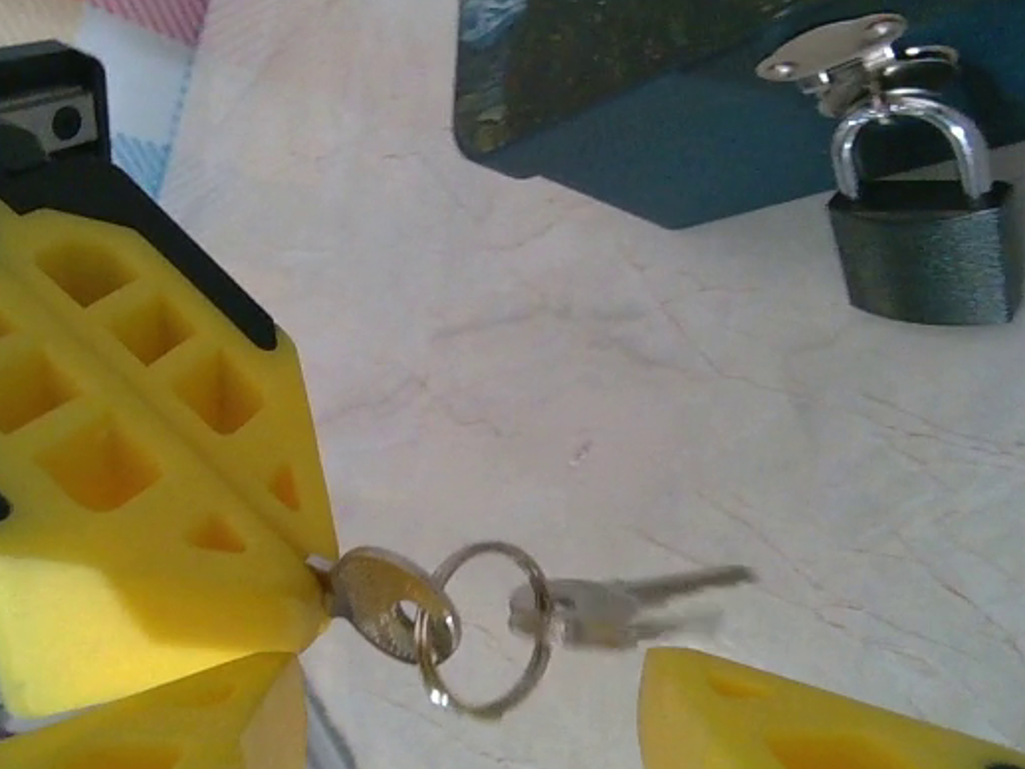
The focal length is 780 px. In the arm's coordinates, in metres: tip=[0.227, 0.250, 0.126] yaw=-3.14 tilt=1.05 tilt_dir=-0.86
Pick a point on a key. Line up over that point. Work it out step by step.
Key: at (371, 599)
Spot straight below the gripper: (879, 645)
Gap right in the image ~ -0.005 m
Gap up in the image ~ 0.011 m
Image right, in the arm's axes = (cos(yaw), sin(yaw)) = (cos(-3.14), sin(-3.14)) = (-1.000, -0.002)
Image up, in the arm's axes = (-sin(yaw), cos(yaw)) = (0.002, -1.000)
Move = gap right * image right + gap up * image up = -0.005 * (-1.000, -0.002) + 0.011 * (0.002, -1.000) = (0.005, -0.011) m
Goal = tip + move = (0.227, 0.250) + (0.005, -0.011) = (0.232, 0.239) m
Distance to move = sqrt(0.005**2 + (-0.011)**2) = 0.012 m
Lined up before moving (within 0.02 m)? 0.012 < 0.02, so yes
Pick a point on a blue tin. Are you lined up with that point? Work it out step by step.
Blue tin: at (665, 78)
Spot straight below the gripper: (879, 645)
Gap right in the image ~ 0.008 m (as if seen from straight overhead; perspective puts the point's pixel left of the landing spot)
Gap up in the image ~ 0.100 m
Image right, in the arm's axes = (cos(yaw), sin(yaw)) = (cos(-3.14), sin(-3.14)) = (-1.000, -0.002)
Image up, in the arm's axes = (-sin(yaw), cos(yaw)) = (0.002, -1.000)
Move = gap right * image right + gap up * image up = 0.008 * (-1.000, -0.002) + 0.100 * (0.002, -1.000) = (-0.008, -0.100) m
Goal = tip + move = (0.227, 0.250) + (-0.008, -0.100) = (0.219, 0.150) m
Distance to move = sqrt((-0.008)**2 + (-0.100)**2) = 0.100 m
Lined up (within 0.02 m)? 0.100 >= 0.02, so no
